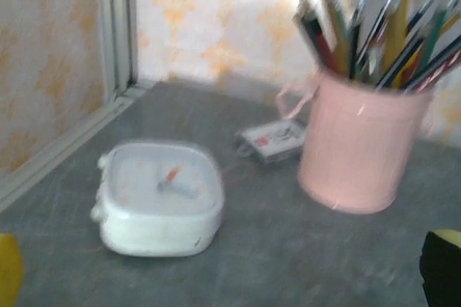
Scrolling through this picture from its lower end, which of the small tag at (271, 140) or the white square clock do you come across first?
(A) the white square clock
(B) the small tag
(A)
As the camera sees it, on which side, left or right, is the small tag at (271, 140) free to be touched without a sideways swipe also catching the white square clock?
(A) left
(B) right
(B)
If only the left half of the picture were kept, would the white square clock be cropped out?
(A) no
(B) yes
(A)
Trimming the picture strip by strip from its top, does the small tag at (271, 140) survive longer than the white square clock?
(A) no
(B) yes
(A)
